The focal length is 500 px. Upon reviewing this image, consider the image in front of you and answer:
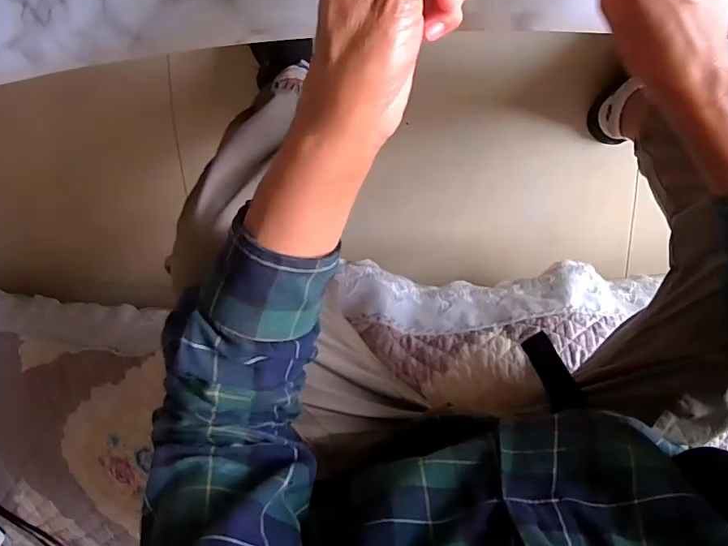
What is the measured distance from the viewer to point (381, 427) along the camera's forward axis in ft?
1.53

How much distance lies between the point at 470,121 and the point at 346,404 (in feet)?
1.77

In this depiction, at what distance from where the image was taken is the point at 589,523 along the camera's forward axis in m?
0.25

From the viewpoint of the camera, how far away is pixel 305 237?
0.25 m

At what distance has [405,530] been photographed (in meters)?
0.27

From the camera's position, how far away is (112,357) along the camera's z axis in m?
0.72

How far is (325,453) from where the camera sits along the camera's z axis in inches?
17.22

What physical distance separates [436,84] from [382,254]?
0.33 meters

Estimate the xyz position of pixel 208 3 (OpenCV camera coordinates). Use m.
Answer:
(-0.121, -0.183, 0.310)

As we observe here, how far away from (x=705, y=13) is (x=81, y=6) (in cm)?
44.4

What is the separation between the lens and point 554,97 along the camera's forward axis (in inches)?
28.28

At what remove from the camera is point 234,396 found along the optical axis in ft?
0.95

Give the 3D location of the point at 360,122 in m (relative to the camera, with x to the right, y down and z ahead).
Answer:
(-0.003, -0.065, 0.212)

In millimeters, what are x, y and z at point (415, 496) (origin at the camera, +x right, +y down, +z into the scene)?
(25, 143, 295)

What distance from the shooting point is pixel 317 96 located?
0.20 meters

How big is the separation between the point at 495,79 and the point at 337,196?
23.13 inches

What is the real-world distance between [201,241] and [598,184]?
0.68 metres
